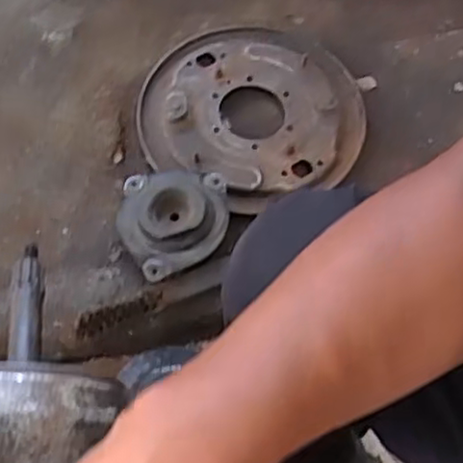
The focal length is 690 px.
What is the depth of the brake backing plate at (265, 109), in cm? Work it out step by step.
Edge pixels: (135, 120), (367, 120)
Actual size ~ 32.0 cm
Size in pixels = 367 - 135 = 232 px
Depth = focal length * actual size / size in pixels = 690 * 32.0 / 232 = 95.2 cm
